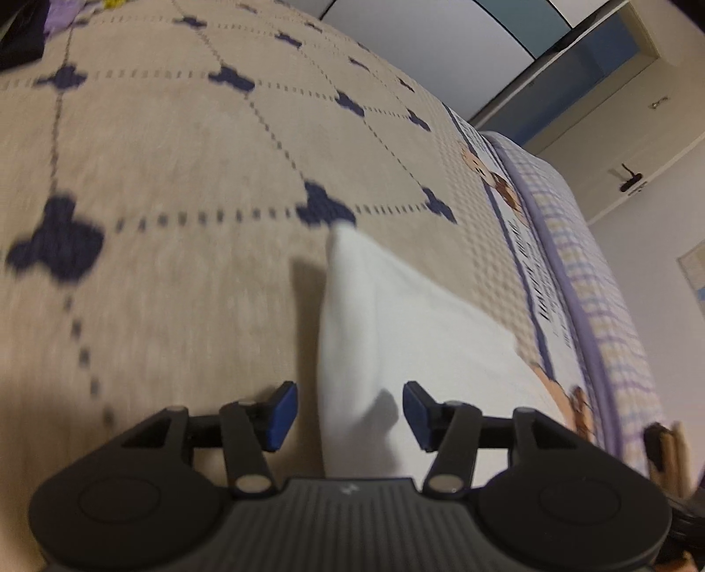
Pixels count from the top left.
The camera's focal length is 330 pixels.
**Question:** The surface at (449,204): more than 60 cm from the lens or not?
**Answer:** nope

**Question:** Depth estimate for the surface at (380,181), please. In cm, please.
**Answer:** It's roughly 35.9 cm from the lens.

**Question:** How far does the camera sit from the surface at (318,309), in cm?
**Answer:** About 21.3 cm.

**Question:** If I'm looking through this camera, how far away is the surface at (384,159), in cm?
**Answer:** About 39.7 cm.

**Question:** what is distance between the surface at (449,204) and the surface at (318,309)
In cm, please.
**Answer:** Straight line: 32.2 cm.

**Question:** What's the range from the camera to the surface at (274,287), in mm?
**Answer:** Depth: 200 mm.

